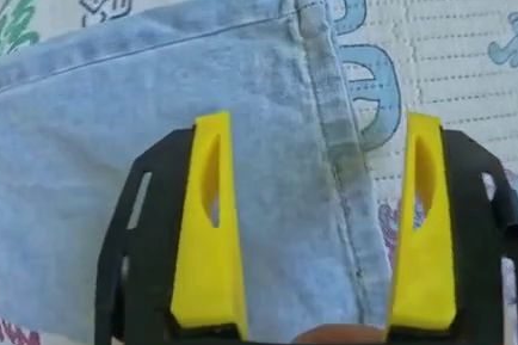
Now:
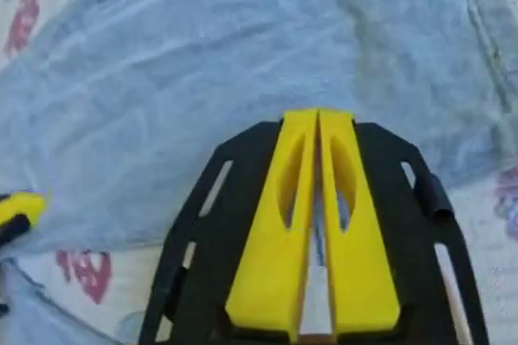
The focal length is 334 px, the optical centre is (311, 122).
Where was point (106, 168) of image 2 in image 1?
[24, 257]
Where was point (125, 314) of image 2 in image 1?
out of view
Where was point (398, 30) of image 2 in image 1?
[275, 195]
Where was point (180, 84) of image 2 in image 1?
[82, 201]
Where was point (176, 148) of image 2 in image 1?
[84, 259]
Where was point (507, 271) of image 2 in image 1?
out of view
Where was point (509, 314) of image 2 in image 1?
out of view
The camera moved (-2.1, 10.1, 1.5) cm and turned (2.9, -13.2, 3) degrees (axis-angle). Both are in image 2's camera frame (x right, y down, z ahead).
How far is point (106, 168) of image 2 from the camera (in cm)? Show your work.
Same point in image 1: (24, 257)
Lens distortion: too large to triangulate
Depth by eye ≈ 23.9 cm
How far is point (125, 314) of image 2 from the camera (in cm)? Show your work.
Same point in image 1: out of view, so can't triangulate
Depth by eye ≈ 21.8 cm
